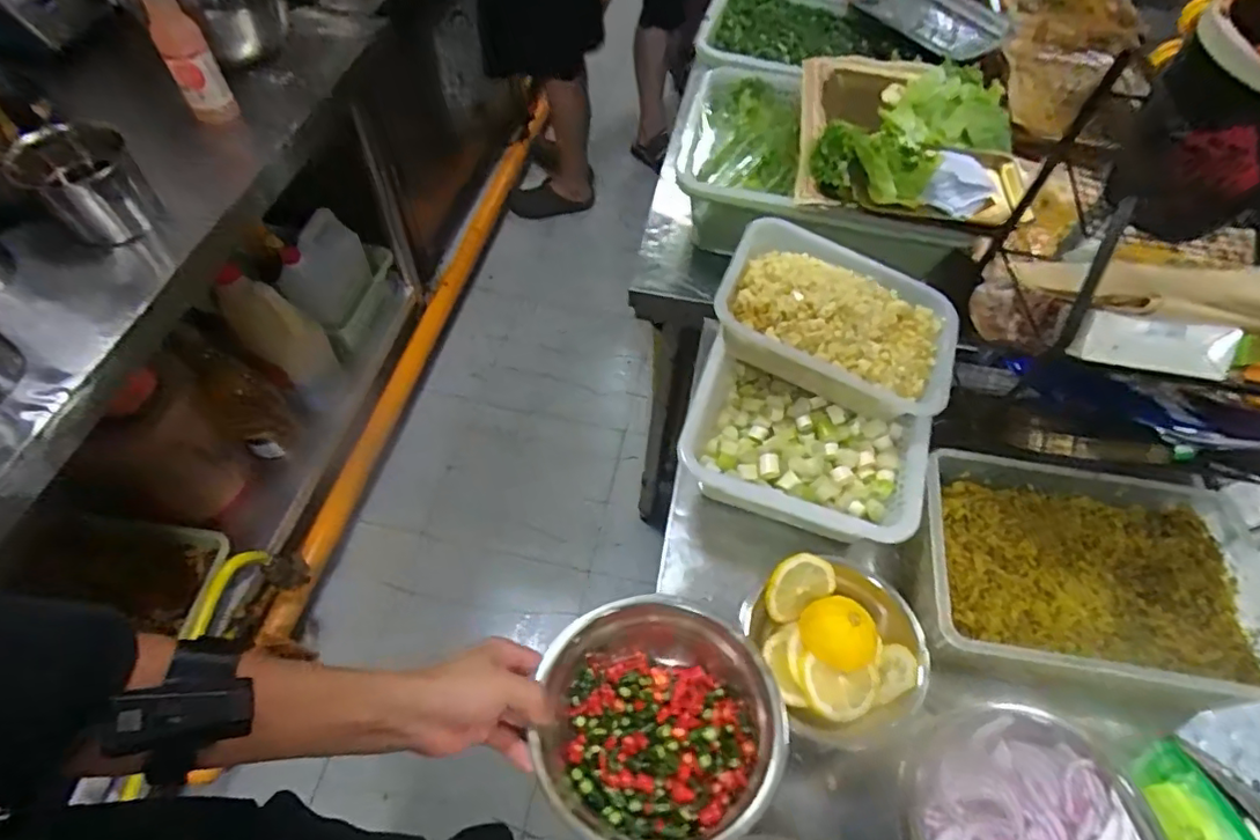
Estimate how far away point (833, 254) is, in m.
0.648
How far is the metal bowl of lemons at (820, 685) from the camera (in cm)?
59.1
